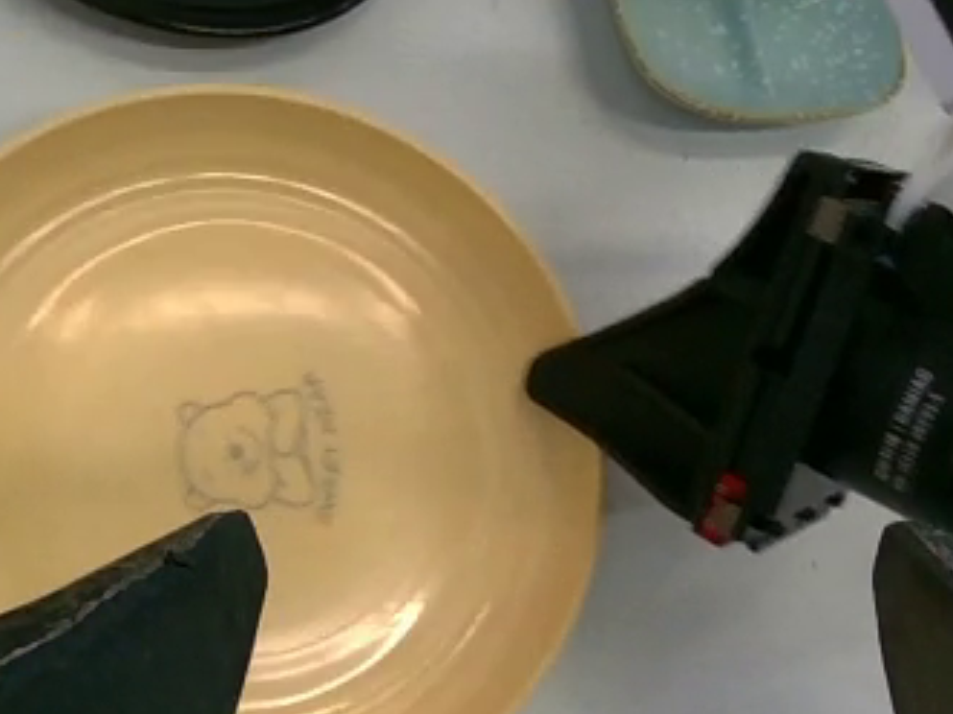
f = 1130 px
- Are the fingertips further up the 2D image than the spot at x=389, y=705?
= yes
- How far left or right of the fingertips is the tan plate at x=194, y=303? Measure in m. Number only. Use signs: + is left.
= 0.113
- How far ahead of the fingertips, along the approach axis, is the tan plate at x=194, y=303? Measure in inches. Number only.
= 5.8
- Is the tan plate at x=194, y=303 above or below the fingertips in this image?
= above
